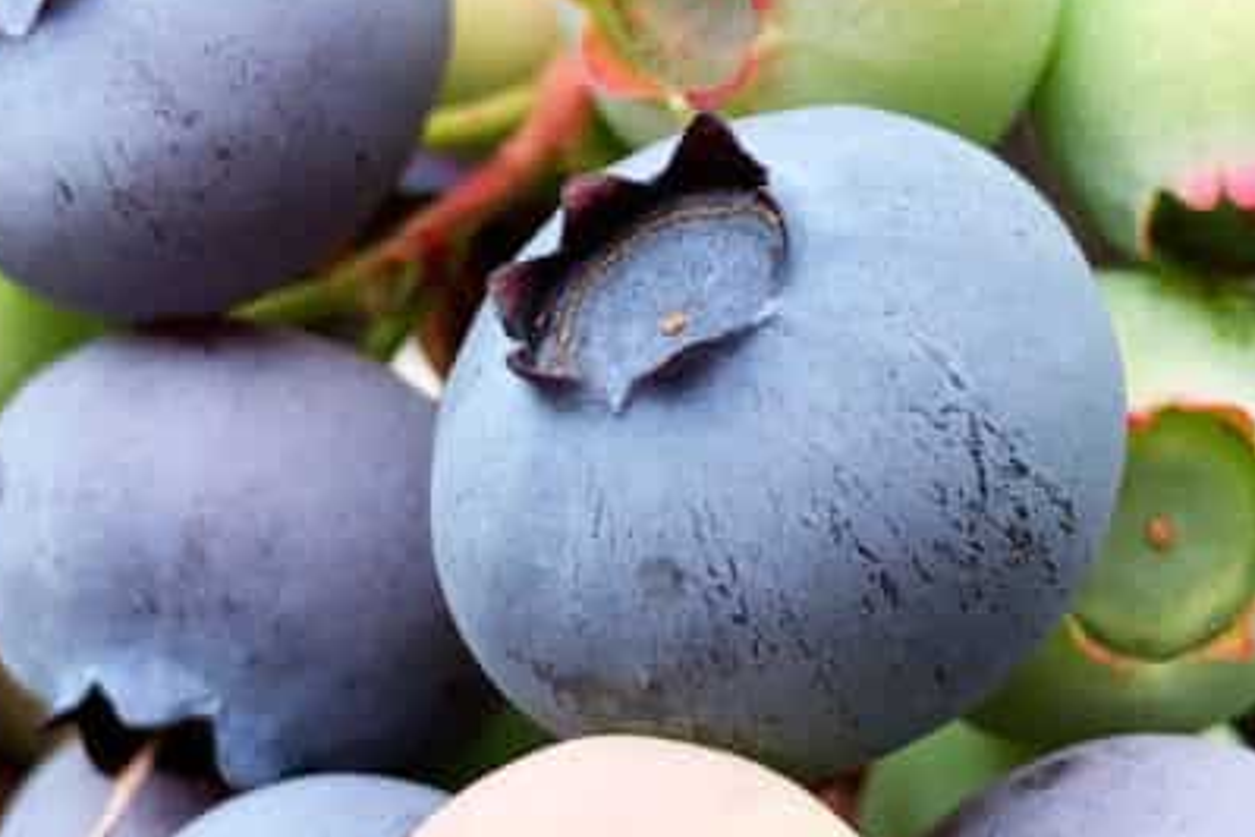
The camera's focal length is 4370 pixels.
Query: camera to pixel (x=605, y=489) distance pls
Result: around 91 mm
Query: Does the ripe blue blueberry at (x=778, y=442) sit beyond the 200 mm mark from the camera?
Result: nope
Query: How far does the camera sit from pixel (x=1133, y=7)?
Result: around 107 mm
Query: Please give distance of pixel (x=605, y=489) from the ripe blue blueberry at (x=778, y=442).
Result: around 4 mm
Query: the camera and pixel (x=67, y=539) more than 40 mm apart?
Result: yep
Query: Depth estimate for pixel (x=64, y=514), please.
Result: around 102 mm
